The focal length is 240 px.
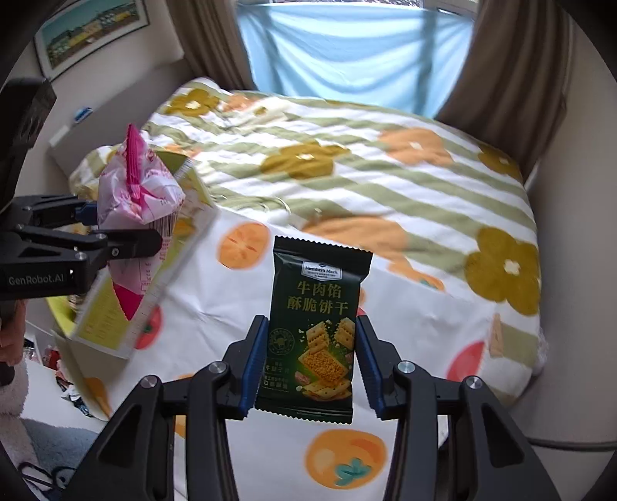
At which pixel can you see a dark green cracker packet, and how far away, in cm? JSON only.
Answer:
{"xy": [320, 316], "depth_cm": 11.3}

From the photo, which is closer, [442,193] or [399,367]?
[399,367]

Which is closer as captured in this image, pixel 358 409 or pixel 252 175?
pixel 358 409

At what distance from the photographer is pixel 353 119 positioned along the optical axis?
0.853 metres

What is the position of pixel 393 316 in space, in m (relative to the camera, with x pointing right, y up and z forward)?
(0.103, -0.067, 0.274)

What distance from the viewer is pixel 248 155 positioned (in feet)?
2.639

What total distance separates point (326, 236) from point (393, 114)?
71.1 centimetres

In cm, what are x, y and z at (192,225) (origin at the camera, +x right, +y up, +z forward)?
(-17.9, 5.7, 32.8)

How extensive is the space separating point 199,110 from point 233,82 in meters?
0.455

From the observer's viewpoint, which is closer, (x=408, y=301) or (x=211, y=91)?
(x=408, y=301)

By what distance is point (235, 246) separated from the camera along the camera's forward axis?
347 mm

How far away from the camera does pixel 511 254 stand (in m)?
0.471

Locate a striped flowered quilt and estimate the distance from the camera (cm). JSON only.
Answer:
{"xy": [366, 174], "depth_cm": 68.3}

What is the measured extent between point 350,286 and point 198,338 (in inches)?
9.83

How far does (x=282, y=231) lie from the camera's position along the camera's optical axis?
358mm

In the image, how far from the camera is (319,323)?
0.112 metres

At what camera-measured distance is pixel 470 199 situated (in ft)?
1.953

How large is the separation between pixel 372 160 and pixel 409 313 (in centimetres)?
59.8

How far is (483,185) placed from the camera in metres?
0.621
